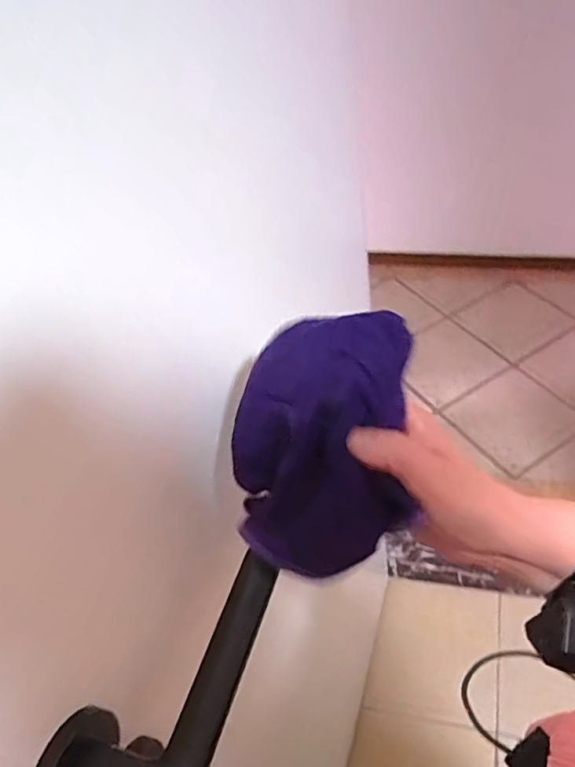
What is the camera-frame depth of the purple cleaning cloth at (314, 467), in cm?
29.9
